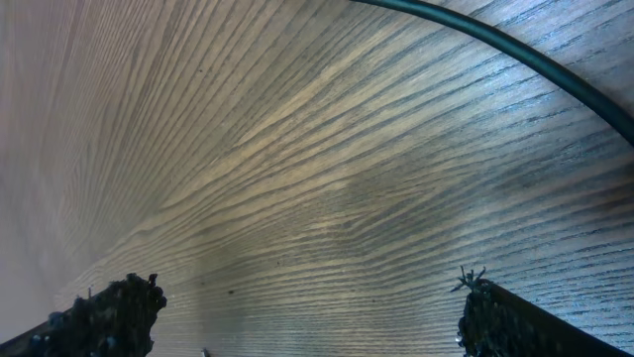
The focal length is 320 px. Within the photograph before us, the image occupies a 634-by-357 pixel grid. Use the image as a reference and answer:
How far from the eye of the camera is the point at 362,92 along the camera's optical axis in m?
0.150

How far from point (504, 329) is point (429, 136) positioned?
3.14 inches

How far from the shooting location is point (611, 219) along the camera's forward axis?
4.17 inches

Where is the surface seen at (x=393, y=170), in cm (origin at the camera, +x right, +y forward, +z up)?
(3.7, 14.9, 0.3)

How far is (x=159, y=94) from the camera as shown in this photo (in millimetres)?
255

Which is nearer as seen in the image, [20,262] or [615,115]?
[615,115]

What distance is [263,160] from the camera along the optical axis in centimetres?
20.1

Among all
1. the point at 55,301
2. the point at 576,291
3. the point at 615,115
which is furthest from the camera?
the point at 55,301

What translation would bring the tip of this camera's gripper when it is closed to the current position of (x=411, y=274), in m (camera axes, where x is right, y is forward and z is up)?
(0.048, 0.062, -0.012)

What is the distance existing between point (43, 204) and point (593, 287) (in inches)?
30.62

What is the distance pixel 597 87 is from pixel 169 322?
404mm

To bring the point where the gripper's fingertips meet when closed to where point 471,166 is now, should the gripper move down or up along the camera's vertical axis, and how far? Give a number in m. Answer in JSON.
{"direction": "up", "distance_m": 0.039}

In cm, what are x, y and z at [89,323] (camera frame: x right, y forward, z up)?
(-4.7, 6.7, -3.1)

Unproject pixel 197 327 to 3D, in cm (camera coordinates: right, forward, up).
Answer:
(-11.5, 31.4, -14.8)

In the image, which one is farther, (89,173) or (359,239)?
(89,173)

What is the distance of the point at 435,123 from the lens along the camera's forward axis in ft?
0.437

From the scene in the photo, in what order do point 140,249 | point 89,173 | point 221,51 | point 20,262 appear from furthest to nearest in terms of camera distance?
point 20,262 > point 89,173 > point 140,249 > point 221,51

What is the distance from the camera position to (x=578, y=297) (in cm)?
11.7

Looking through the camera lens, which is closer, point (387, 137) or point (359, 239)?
point (387, 137)

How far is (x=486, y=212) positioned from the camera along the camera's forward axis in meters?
0.129

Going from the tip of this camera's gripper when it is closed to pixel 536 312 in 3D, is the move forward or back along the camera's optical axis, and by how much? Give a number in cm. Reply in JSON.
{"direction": "back", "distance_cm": 2.4}

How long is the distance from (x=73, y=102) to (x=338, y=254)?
379 mm

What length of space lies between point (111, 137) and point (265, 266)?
0.232 meters

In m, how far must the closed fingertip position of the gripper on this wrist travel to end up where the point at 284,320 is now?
0.149

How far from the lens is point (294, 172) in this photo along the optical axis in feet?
0.614

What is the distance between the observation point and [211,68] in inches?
8.27

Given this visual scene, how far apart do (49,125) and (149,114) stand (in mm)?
299
